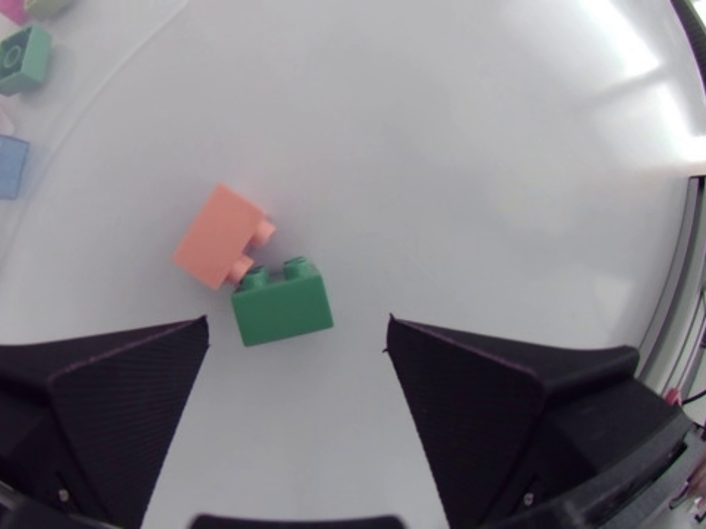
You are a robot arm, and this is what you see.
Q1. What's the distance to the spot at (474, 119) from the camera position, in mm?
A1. Depth: 144 mm.

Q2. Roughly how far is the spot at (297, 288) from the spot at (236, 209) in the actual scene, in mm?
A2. 33 mm

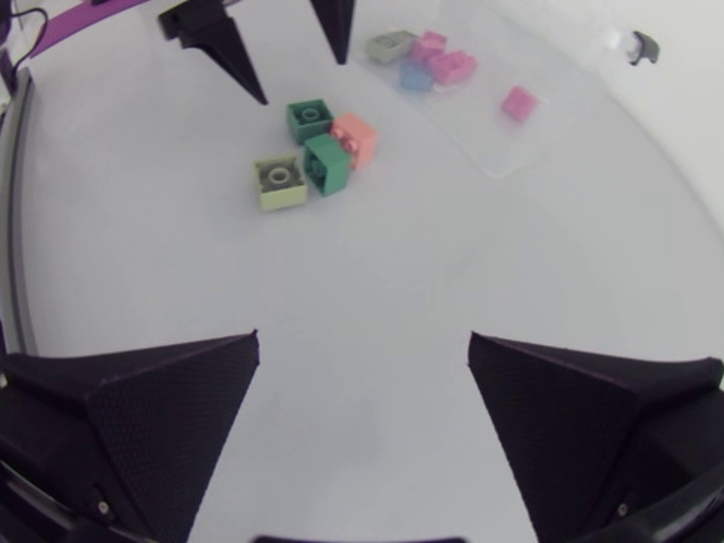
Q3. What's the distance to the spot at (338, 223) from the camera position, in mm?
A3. Depth: 237 mm.

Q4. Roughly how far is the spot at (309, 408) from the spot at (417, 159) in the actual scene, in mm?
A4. 212 mm

